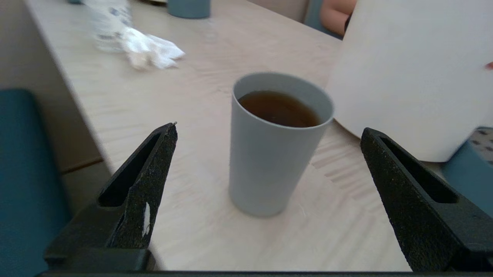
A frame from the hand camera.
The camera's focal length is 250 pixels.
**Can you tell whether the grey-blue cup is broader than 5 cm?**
yes

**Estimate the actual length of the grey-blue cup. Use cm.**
13.4 cm

